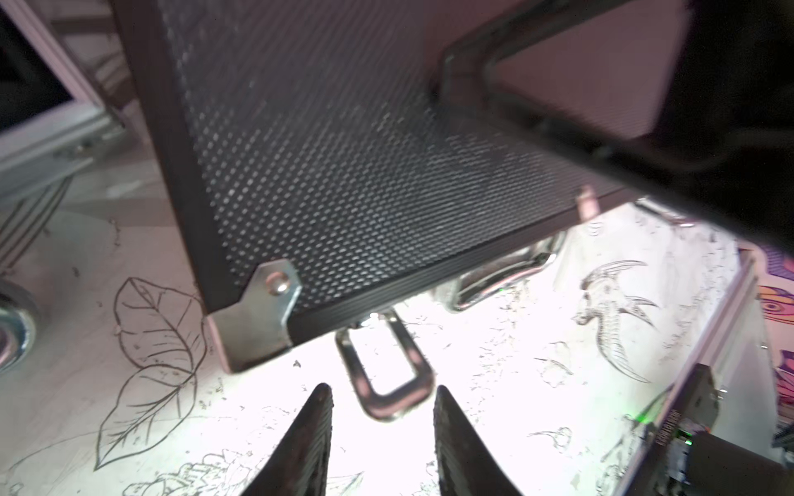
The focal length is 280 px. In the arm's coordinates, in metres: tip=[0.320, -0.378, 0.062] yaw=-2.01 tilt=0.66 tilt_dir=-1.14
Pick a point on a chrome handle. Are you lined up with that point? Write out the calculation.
Chrome handle: pixel (398, 400)
Going straight down, the gripper lands at: (384, 400)
Offset right in the image ≈ -0.002 m
Offset up in the image ≈ 0.006 m
Image right, in the arm's axes = (cos(yaw), sin(yaw)) = (cos(-2.01), sin(-2.01)) = (-0.425, -0.905)
Image up, in the arm's axes = (-sin(yaw), cos(yaw)) = (0.905, -0.425)
Move = offset right × image right + offset up × image up = -0.002 × (-0.425, -0.905) + 0.006 × (0.905, -0.425) = (0.006, -0.001) m
Target = tip + move = (0.320, -0.378) + (0.006, -0.001) = (0.326, -0.379) m
Length of the move = √(0.006² + (-0.001)²) = 0.006 m
Lined up (within 0.02 m)? 0.006 < 0.02, so yes
